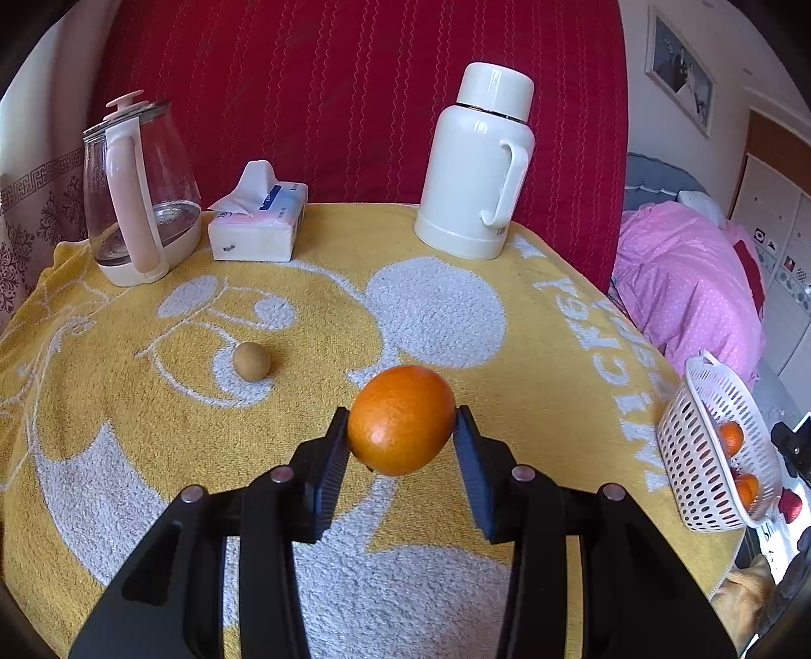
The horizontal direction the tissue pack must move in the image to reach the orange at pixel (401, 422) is right.
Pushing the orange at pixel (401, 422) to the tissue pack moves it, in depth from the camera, farther
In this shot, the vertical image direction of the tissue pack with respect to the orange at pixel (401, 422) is up.
